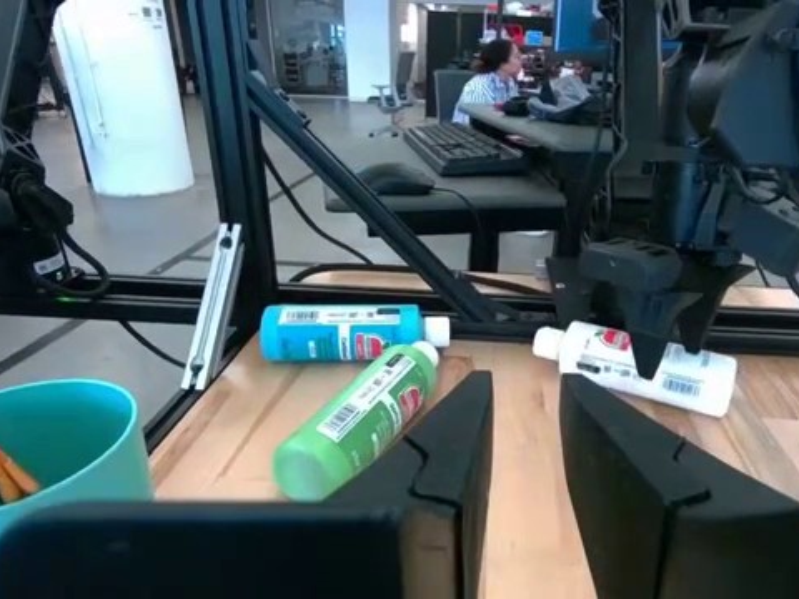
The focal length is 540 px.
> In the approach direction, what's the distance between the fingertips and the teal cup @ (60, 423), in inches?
Ignoring sideways offset, the teal cup @ (60, 423) is ahead of the fingertips along the gripper's pointing direction by 3.7 inches.
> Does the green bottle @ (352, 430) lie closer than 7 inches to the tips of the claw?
No
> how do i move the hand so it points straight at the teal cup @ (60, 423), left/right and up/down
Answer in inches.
Lining up the fingers on the teal cup @ (60, 423) means moving them 7.1 inches to the left and 2.7 inches down.
